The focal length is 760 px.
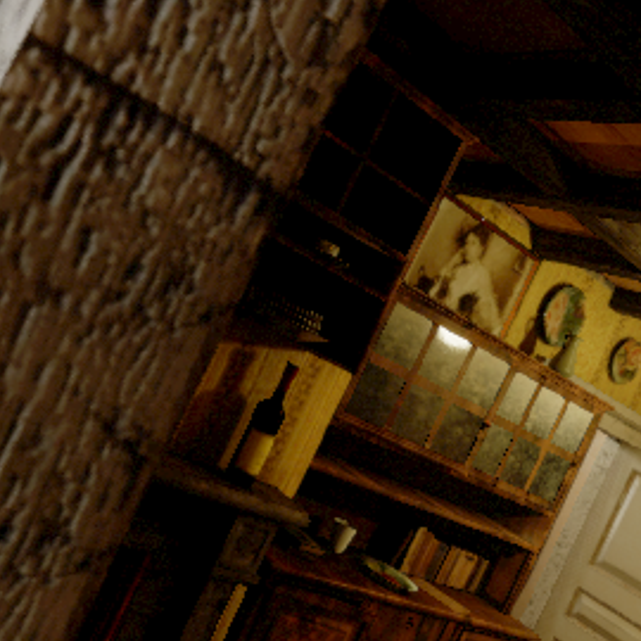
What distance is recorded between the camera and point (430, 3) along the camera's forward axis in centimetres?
240

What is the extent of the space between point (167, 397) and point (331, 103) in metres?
0.25

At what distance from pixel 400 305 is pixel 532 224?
4.68ft

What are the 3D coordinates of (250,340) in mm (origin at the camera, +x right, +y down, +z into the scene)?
(-274, 65, 2782)

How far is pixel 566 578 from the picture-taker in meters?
5.48

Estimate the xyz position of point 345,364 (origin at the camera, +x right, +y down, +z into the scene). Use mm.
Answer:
(67, 144, 2731)

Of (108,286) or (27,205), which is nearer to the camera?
(27,205)

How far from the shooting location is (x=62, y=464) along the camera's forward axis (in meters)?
0.52

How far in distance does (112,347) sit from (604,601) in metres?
5.40

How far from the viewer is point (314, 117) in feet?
1.85

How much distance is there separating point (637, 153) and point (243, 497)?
1862 mm

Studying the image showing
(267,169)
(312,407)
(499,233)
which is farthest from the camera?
(499,233)

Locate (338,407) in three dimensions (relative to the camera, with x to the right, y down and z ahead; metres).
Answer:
(0.05, 0.35, 3.26)

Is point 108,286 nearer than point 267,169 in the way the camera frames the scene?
Yes

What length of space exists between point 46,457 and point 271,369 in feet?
7.76

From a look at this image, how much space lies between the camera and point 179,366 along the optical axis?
55 cm

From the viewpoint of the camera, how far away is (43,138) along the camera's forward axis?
17.7 inches

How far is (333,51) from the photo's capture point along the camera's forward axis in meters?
0.56

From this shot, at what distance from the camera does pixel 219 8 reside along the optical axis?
49 centimetres

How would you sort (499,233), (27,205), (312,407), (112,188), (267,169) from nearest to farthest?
1. (27,205)
2. (112,188)
3. (267,169)
4. (312,407)
5. (499,233)

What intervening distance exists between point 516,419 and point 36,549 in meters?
3.65

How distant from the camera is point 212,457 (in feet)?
9.24

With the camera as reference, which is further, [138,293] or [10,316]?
[138,293]
